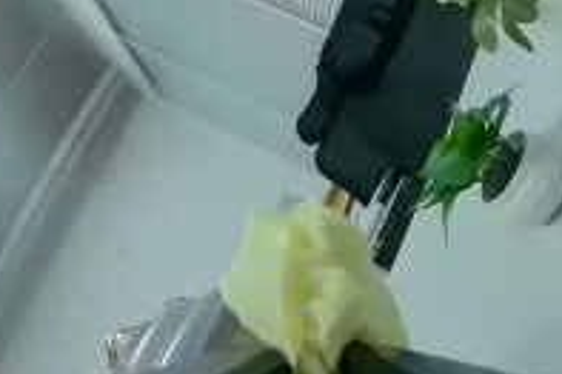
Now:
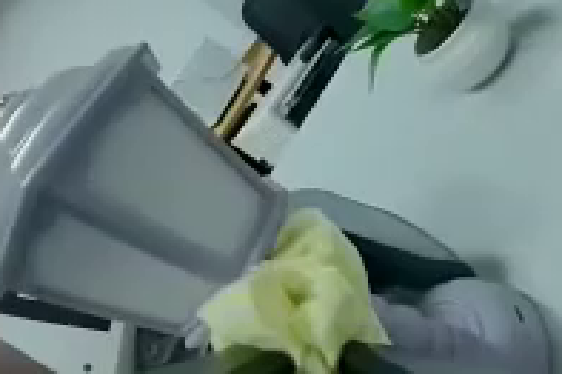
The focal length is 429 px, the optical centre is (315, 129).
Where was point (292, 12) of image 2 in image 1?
[361, 155]
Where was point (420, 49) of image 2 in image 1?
[487, 196]
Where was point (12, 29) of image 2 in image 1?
[101, 202]
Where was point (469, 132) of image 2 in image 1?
[549, 267]
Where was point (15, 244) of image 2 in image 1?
moved
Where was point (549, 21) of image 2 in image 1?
out of view
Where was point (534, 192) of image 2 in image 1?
out of view
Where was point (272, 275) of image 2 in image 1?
moved
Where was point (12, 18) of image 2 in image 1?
[100, 191]
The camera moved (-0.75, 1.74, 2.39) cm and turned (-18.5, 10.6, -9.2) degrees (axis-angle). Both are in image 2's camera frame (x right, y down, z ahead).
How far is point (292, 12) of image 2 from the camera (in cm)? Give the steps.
Same point in image 1: (361, 155)
Lens distortion: small
With the camera's turn undone = (361, 155) rotated by (18.5, -10.6, 9.2) degrees = (288, 15)
Shift in x = 288 − 292 = -4 px, too small to triangulate
Estimated depth ≈ 147.2 cm
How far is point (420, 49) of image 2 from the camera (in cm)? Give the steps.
Same point in image 1: (487, 196)
Lens distortion: too large to triangulate
Estimated depth ≈ 27.4 cm
